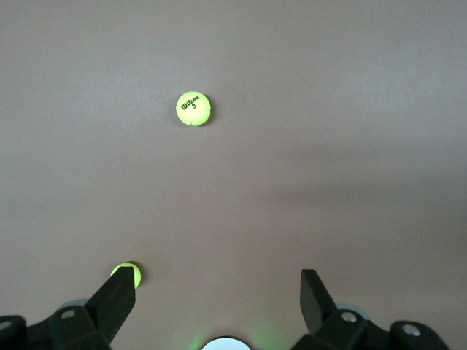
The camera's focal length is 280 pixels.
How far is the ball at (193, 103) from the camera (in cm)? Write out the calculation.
True size ≈ 6.6 cm
Edge pixels: (193, 91), (193, 125)
Size in the image = 125 − 91 = 34 px
Depth = focal length × true size / size in the image = 280 × 6.6 / 34 = 54.4 cm
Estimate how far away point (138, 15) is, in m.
0.572
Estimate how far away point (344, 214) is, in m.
0.654
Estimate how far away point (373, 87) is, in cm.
59.7
